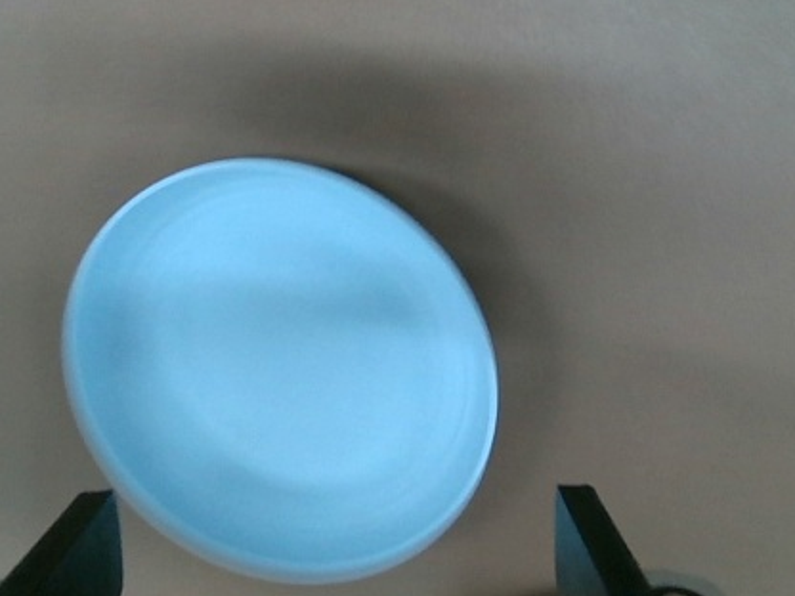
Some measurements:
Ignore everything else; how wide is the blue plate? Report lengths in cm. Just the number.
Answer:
20.1
